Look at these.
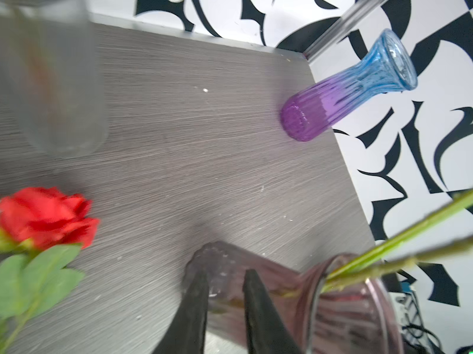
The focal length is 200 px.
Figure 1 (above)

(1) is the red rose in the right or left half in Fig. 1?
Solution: left
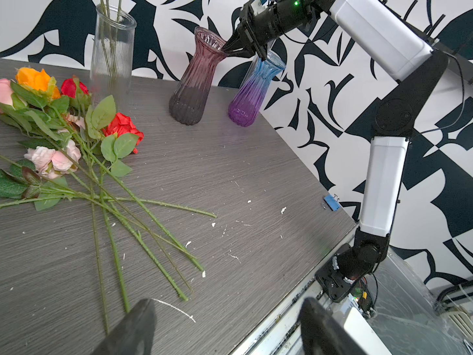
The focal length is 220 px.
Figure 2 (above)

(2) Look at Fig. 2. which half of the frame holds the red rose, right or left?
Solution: left
